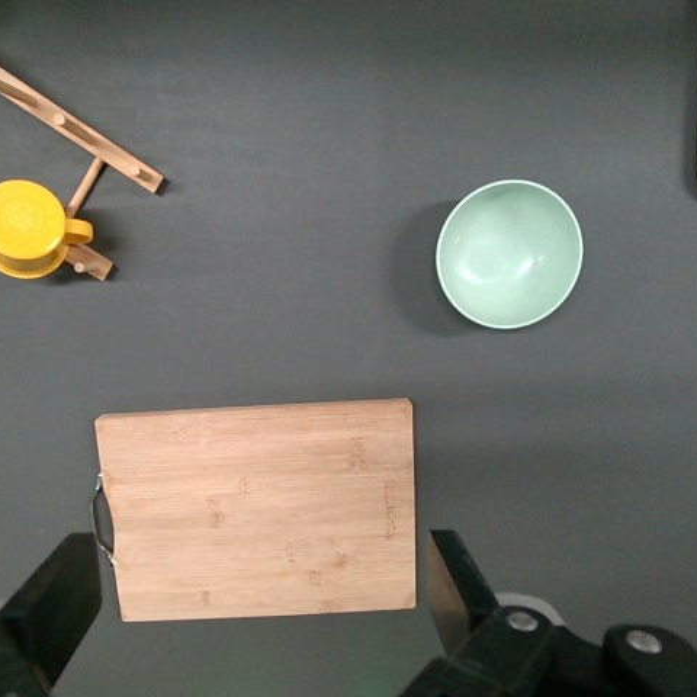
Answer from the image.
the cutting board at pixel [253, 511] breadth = 32.4 cm.
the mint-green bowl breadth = 13.4 cm.
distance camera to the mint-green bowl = 55.2 cm.
